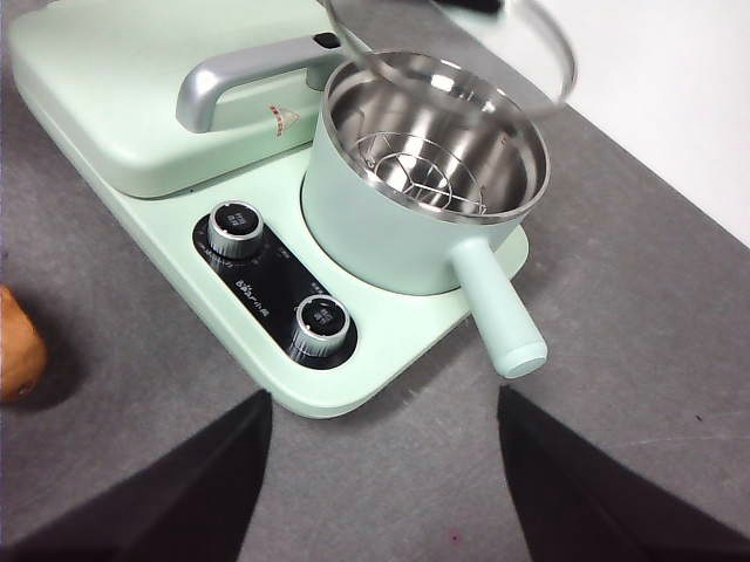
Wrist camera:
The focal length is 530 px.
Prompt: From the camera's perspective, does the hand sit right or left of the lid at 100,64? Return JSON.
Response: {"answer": "right"}

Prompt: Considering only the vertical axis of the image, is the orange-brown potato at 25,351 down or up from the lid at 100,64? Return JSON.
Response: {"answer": "down"}

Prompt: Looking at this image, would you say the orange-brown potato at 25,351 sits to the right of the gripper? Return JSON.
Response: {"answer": false}

